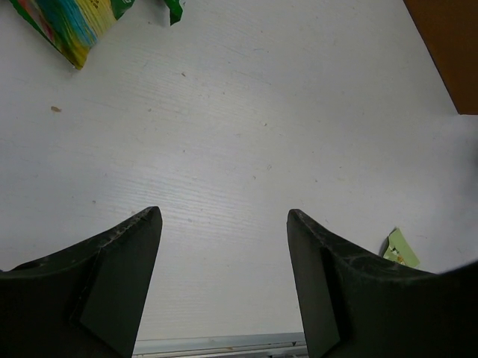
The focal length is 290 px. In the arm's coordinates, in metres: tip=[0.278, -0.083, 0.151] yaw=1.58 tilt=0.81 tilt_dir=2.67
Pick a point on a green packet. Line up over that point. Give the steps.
Green packet: pixel (73, 25)
Going straight down, the gripper lands at: (165, 174)
Offset right in the image ≈ -0.064 m
Offset up in the image ≈ 0.110 m
Image right, in the arm's axes = (cos(yaw), sin(yaw)) = (cos(1.58), sin(1.58)) = (-0.009, 1.000)
Image up, in the arm's axes = (-sin(yaw), cos(yaw)) = (-1.000, -0.009)
Move = offset right * image right + offset up * image up = -0.064 * (-0.009, 1.000) + 0.110 * (-1.000, -0.009) = (-0.109, -0.065) m
New position = tip + move = (0.278, -0.083) + (-0.109, -0.065) = (0.169, -0.148) m
Length of the move = sqrt((-0.109)^2 + (-0.065)^2) = 0.127 m
Lined up before moving (within 0.02 m)? 0.127 >= 0.02, so no
